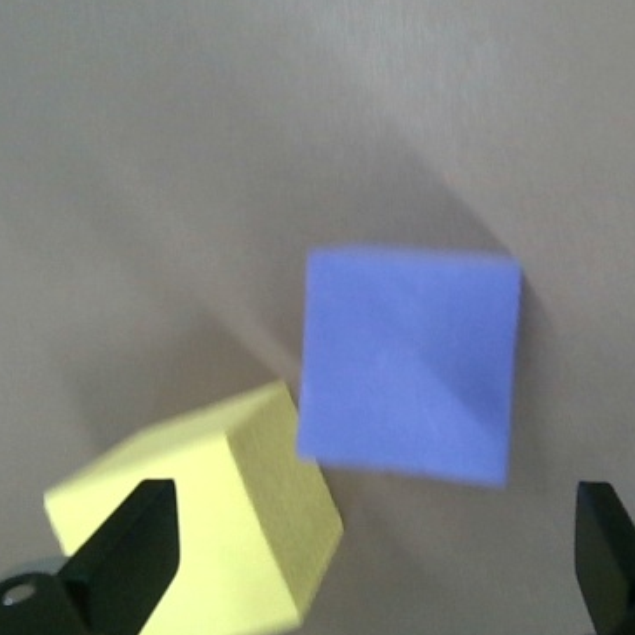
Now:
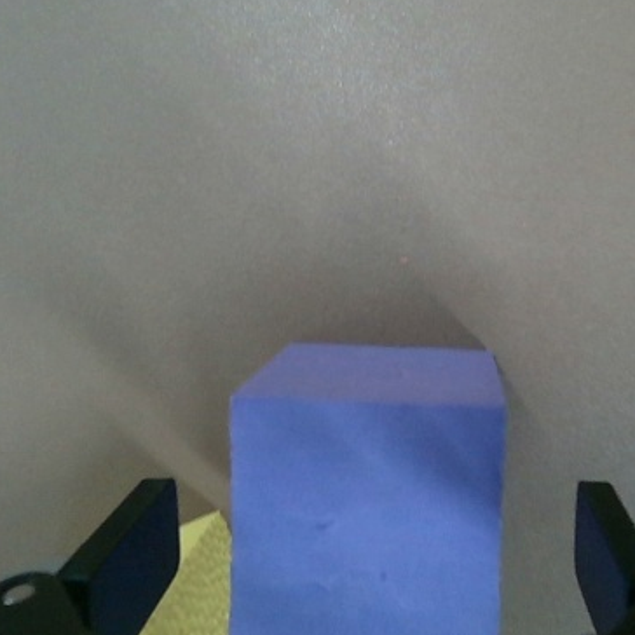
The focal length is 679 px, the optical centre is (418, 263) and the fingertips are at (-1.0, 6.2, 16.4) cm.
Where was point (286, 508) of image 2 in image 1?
[345, 344]
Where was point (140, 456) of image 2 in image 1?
[223, 334]
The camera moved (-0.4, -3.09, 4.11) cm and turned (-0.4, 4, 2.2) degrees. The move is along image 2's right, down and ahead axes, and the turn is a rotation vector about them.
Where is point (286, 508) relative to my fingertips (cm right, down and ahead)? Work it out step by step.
Same point in image 1: (345, 344)
Lens distortion: small
Corrected for the turn = (345, 344) rotated by (0.4, -4, -2.2) degrees = (300, 344)
Shift in y = 344 − 508 = -164 px
Pixels from centre = 344 − 263 = 81 px
Depth = (focal length × move down − pixels from centre × move ahead) ÷ shift = (679 × (-3.09) − 81 × 4.11) ÷ (-164) = (-2098.11 − 332.91) ÷ (-164) = -2431.02 ÷ (-164) = 14.8 cm
Right of the camera = (x − centre x) × depth ÷ focal length = (286 − 418) × 14.8 ÷ 679 = -2.9 cm
Down from the camera = (y − centre y) × depth ÷ focal length = (508 − 263) × 14.8 ÷ 679 = 5.3 cm
From the fingertips = (right, down, depth) − fingertips = (-2.9, 5.3, 14.8) − (-1.0, 6.2, 16.4) = (-1.9, -0.9, -1.6) cm
Would closing now pinch that exact spot? maybe
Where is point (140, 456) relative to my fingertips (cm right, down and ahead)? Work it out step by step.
Same point in image 1: (223, 334)
Lens distortion: small
Corrected for the turn = (223, 334) rotated by (0.4, -4, -2.2) degrees = (174, 339)
Shift in y = 339 − 456 = -117 px
Pixels from centre = 339 − 263 = 76 px
Depth = (focal length × move down − pixels from centre × move ahead) ÷ shift = (679 × (-3.09) − 76 × 4.11) ÷ (-117) = (-2098.11 − 312.36) ÷ (-117) = -2410.47 ÷ (-117) = 20.6 cm
Right of the camera = (x − centre x) × depth ÷ focal length = (140 − 418) × 20.6 ÷ 679 = -8.4 cm
Down from the camera = (y − centre y) × depth ÷ focal length = (456 − 263) × 20.6 ÷ 679 = 5.9 cm
From the fingertips = (right, down, depth) − fingertips = (-8.4, 5.9, 20.6) − (-1.0, 6.2, 16.4) = (-7.4, -0.3, 4.2) cm
Would closing now pinch that exact spot? no
